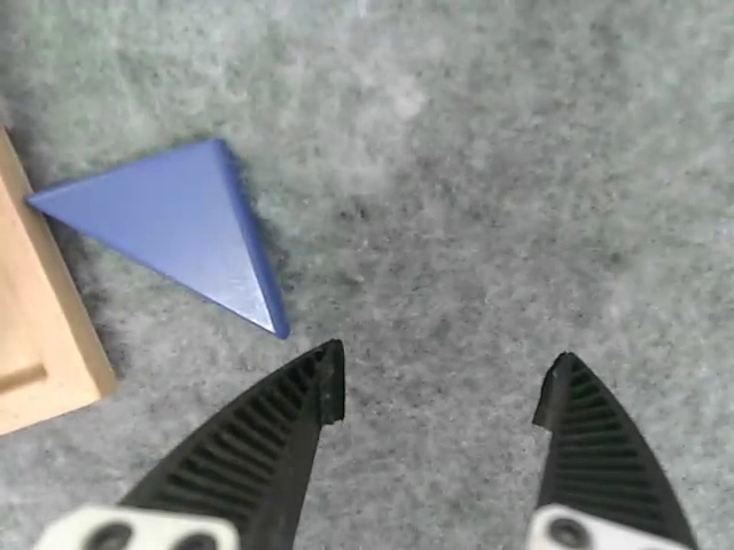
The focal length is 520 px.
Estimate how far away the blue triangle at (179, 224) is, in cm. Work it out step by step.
Physical size ≈ 3.4 cm
Edges: (155, 270), (223, 141)
Apparent size = √((223 − 155)² + (270 − 141)²) = 146 px
Depth = focal length × physical size / apparent size = 520 × 3.4 / 146 = 12.1 cm
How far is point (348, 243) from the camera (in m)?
0.13
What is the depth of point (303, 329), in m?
0.13
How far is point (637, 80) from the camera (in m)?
0.13
